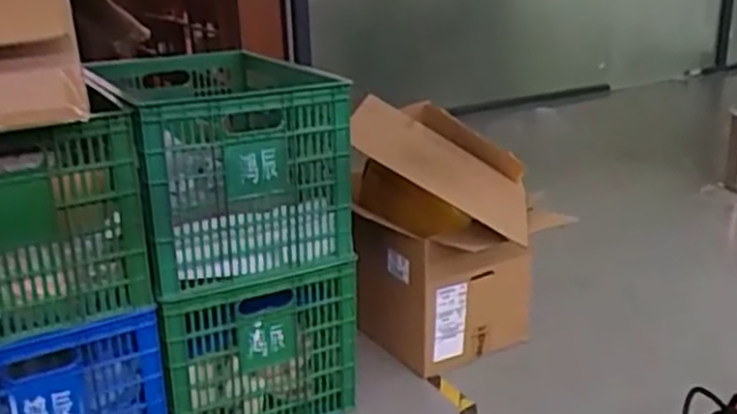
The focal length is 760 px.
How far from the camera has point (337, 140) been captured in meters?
1.638

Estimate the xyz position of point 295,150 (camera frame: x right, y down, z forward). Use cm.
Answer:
(-15.3, -11.8, 158.9)

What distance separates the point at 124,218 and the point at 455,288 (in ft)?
2.821

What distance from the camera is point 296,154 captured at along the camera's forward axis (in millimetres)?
1594

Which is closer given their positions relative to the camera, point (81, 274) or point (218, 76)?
point (81, 274)

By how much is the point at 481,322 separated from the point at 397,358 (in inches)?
9.57

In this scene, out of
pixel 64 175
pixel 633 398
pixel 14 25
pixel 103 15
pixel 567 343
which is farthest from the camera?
pixel 567 343

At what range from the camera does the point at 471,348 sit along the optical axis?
6.749 ft

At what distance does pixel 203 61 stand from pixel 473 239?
868mm

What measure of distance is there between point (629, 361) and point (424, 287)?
534 mm

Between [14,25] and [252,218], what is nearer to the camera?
[14,25]

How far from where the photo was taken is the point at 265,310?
165.9cm

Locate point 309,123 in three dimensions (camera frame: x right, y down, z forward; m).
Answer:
(-0.127, -0.182, 1.654)

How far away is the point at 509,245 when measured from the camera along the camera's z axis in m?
1.936

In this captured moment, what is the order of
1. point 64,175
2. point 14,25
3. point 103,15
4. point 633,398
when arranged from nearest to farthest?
point 14,25, point 64,175, point 103,15, point 633,398

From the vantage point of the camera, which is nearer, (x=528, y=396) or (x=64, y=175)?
(x=64, y=175)

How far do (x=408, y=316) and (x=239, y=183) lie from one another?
0.657 m

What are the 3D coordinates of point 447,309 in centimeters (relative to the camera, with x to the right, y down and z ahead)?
(20.0, 25.9, 192.5)

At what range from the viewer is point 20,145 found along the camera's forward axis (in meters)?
1.365

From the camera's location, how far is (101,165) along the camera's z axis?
139.0 centimetres

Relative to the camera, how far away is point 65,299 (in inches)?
56.58

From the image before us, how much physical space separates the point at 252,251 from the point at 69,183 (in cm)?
41.2

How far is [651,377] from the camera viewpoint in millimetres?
1805
